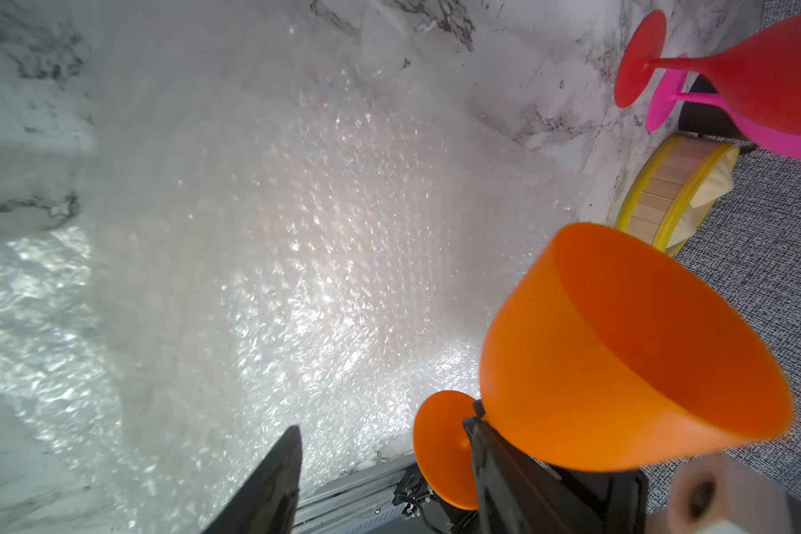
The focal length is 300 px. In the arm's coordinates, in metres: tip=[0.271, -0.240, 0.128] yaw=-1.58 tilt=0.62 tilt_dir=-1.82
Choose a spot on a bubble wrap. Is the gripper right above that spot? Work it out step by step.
Bubble wrap: pixel (322, 230)
Going straight down, the gripper lands at: (268, 265)
Error right in the picture ≈ 0.035 m
Error up in the picture ≈ 0.011 m
Picture right, in the arm's axes = (cos(yaw), sin(yaw)) = (cos(-1.58), sin(-1.58)) = (-0.009, -1.000)
Picture up, in the arm's axes = (-sin(yaw), cos(yaw)) = (1.000, -0.009)
Move = error right × picture right + error up × picture up = 0.035 × (-0.009, -1.000) + 0.011 × (1.000, -0.009) = (0.011, -0.035) m
Target = tip + move = (0.271, -0.240) + (0.011, -0.035) = (0.282, -0.275) m
Distance to move = √(0.011² + (-0.035)²) = 0.037 m
Lined up (within 0.02 m)? 0.037 ≥ 0.02, so no
